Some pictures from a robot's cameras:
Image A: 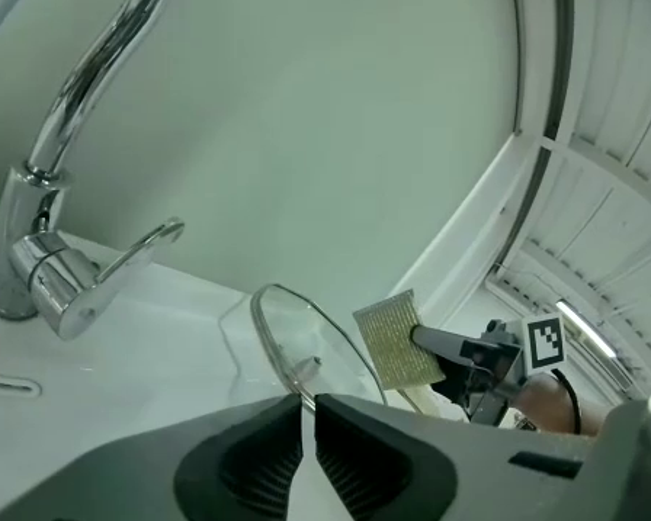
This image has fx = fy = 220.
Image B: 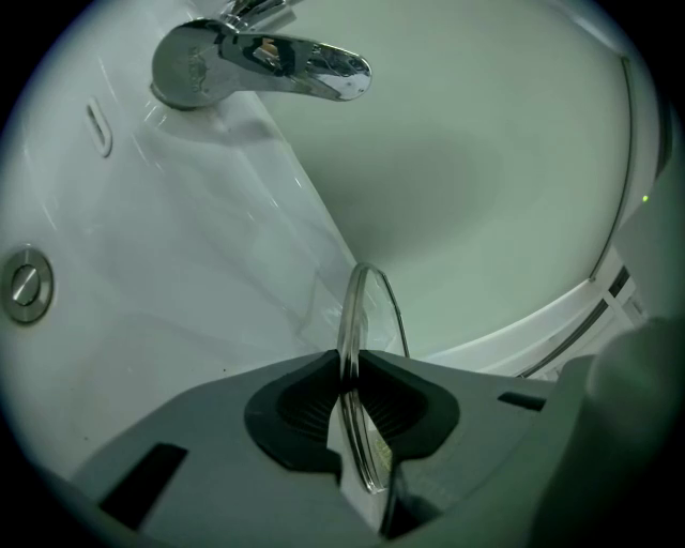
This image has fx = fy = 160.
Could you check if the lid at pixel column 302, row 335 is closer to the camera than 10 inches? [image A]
nope
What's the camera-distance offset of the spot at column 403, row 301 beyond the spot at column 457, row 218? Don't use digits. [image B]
seven inches
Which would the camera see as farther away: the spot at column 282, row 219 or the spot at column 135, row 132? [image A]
the spot at column 282, row 219
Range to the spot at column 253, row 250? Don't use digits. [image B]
five inches
